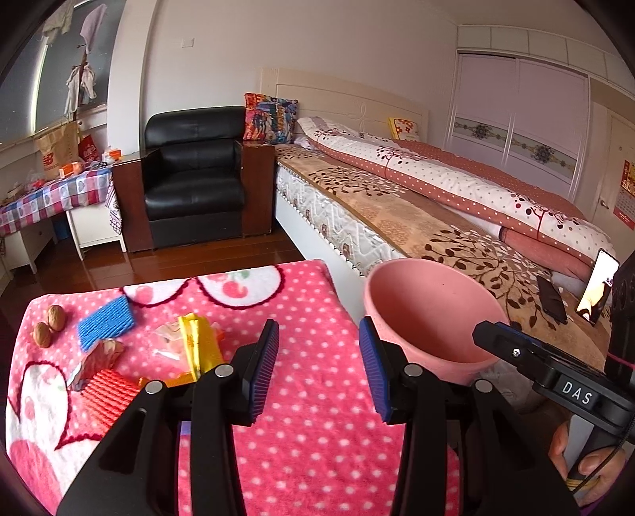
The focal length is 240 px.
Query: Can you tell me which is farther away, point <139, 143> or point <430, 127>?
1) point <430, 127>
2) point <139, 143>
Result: 1
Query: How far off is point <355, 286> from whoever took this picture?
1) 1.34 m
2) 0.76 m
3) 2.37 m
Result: 2
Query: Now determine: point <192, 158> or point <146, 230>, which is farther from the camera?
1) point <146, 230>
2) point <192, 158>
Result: 2
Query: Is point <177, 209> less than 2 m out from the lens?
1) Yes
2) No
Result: 1
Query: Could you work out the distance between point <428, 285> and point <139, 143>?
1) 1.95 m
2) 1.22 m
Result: 1
